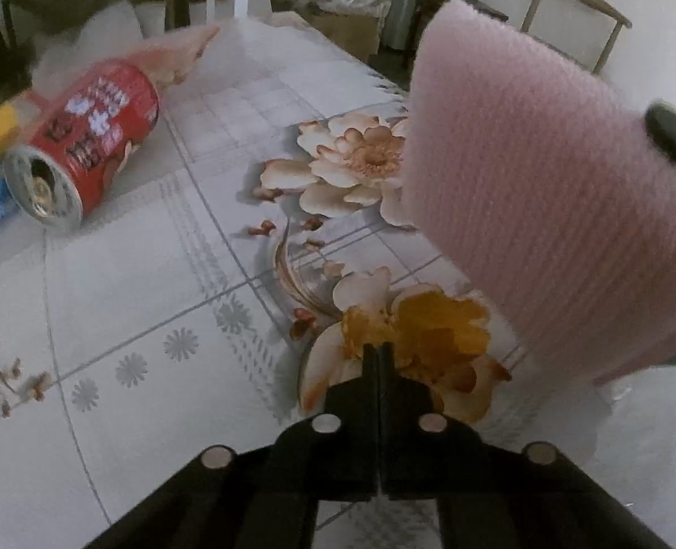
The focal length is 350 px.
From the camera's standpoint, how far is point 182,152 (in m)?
0.195

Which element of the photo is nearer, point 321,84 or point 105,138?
point 105,138

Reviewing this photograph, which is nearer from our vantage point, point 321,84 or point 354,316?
point 354,316

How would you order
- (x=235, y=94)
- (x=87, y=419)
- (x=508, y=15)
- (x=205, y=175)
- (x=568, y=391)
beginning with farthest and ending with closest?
(x=508, y=15) > (x=235, y=94) > (x=205, y=175) > (x=568, y=391) > (x=87, y=419)

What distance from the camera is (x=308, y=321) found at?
0.138 meters

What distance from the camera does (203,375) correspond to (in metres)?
0.120

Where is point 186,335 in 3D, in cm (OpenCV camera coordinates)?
(-6.1, 2.4, 12.8)

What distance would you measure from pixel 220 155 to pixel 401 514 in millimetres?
204

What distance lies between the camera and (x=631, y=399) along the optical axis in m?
0.123

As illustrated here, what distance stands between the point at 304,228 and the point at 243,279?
4.0 cm

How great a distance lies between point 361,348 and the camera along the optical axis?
0.127 meters

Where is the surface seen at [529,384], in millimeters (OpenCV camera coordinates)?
(81, 47, 127)

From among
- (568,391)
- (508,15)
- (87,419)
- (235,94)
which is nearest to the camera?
(87,419)

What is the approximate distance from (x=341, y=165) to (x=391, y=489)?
17.4 cm

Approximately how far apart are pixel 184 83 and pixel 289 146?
0.149 meters

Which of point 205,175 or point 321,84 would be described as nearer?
point 205,175

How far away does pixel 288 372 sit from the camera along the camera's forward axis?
124mm

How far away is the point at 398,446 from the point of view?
0.227ft

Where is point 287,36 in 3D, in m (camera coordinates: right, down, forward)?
(-0.066, -0.274, 0.332)

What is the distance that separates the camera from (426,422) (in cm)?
7.5

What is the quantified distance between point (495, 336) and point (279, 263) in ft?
0.331

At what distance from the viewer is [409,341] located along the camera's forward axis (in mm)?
131

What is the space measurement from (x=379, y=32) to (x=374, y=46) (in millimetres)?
133
